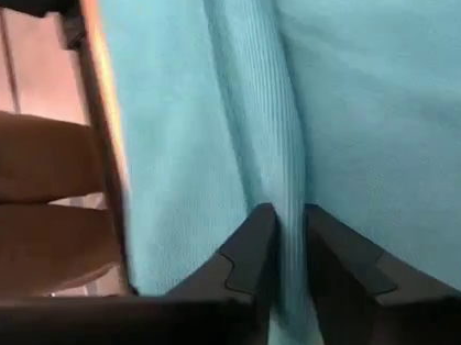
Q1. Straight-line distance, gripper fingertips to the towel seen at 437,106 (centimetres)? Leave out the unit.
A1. 5.2

